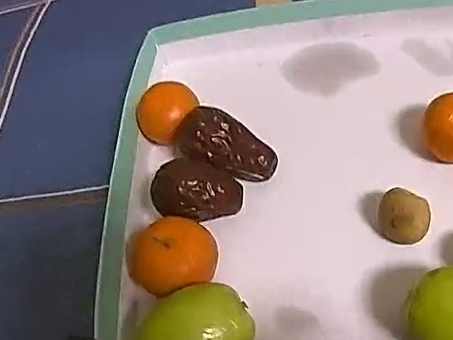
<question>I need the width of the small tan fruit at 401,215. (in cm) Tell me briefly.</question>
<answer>Maybe 2.4 cm.</answer>
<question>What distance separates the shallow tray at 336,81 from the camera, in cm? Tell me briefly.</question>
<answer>It's about 31.1 cm away.</answer>
